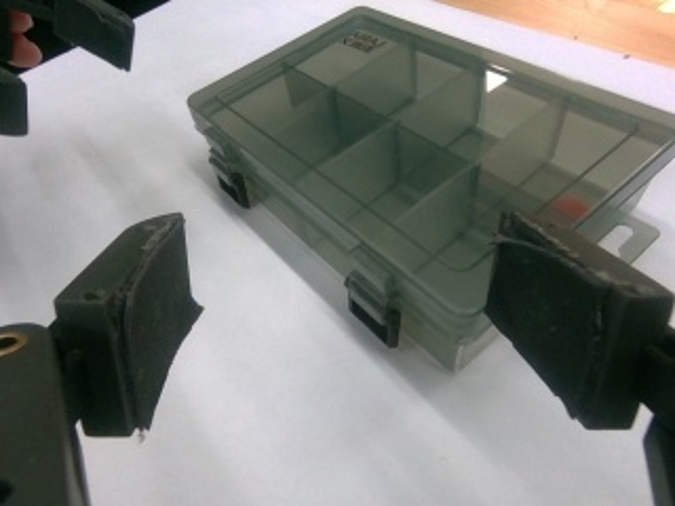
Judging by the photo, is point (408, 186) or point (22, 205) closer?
point (408, 186)

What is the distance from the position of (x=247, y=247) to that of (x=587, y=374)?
0.617ft

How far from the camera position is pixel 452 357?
17.5 centimetres

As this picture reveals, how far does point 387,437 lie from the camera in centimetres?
17.4

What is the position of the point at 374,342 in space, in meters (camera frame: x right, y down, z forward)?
(0.016, 0.039, 0.200)

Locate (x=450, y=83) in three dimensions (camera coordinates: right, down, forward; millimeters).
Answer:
(58, -88, 241)

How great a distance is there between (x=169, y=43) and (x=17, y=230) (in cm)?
22.7

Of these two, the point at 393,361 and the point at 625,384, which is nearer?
the point at 625,384

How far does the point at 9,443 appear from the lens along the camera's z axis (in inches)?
1.92

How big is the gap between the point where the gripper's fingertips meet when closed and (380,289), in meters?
0.06

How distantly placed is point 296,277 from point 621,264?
0.16 m

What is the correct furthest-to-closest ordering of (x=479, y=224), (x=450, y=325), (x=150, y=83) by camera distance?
(x=150, y=83), (x=479, y=224), (x=450, y=325)

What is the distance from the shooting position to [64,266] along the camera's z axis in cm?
25.3

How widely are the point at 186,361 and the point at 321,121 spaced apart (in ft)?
0.48

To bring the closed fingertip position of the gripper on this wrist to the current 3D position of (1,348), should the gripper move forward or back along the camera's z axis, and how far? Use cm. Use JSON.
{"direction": "back", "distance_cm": 4.8}

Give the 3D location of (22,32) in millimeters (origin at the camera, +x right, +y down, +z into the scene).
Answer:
(-153, -107, 211)

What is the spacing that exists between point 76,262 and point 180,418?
0.12 m

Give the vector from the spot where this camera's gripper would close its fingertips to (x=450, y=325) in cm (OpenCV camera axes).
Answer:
(3.6, 1.8, 4.2)

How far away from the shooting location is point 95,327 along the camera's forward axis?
0.219 ft

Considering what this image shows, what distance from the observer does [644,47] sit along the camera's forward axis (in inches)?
13.26

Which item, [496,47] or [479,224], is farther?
[496,47]

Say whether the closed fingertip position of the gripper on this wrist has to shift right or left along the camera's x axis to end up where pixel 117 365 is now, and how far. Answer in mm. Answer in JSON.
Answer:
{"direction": "left", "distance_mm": 36}

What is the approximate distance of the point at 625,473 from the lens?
0.16 metres

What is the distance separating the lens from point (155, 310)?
81 millimetres

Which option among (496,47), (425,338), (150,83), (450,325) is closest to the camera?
(450,325)

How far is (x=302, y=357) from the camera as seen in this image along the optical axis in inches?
7.84

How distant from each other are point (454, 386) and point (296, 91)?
18.8 cm
